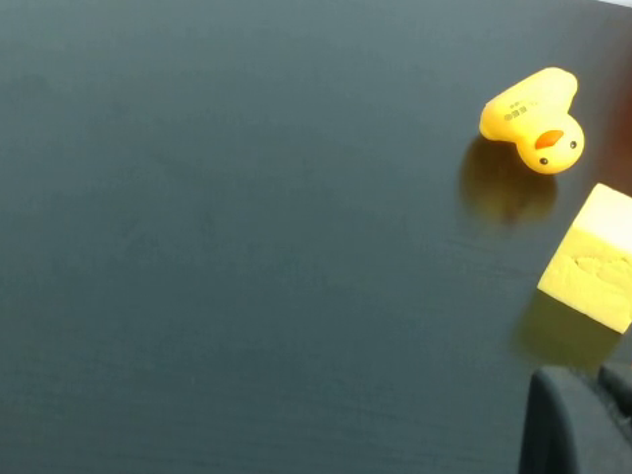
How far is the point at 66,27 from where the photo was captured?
412 mm

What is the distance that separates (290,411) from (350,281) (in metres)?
0.07

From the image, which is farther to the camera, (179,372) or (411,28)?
(411,28)

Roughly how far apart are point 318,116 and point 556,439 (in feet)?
1.04

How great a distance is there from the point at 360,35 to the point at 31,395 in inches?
11.89

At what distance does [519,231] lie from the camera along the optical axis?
1.198 feet

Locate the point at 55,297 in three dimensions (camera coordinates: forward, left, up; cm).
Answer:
(27.9, 9.0, -2.1)

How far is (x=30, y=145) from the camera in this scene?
0.34 m

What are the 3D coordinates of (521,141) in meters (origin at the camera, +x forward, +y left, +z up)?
(0.390, -0.097, 0.045)

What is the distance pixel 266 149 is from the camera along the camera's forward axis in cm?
37.0

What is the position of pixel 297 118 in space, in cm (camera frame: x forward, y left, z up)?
(39.4, 0.9, 5.8)

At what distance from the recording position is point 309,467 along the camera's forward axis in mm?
251

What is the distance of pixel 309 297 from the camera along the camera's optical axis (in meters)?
0.30

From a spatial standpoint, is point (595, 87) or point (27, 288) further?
point (595, 87)

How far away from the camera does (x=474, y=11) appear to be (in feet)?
1.75

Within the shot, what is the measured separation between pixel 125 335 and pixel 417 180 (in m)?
0.16

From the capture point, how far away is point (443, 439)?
271 mm

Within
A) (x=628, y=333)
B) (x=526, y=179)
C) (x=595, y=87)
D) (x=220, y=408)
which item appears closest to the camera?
(x=220, y=408)

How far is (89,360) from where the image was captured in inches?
10.33

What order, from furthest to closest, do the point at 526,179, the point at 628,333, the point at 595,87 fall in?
the point at 595,87
the point at 526,179
the point at 628,333

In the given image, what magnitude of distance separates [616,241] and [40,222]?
0.22 m

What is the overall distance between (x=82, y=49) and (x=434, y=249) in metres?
0.20

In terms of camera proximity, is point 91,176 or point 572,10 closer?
point 91,176
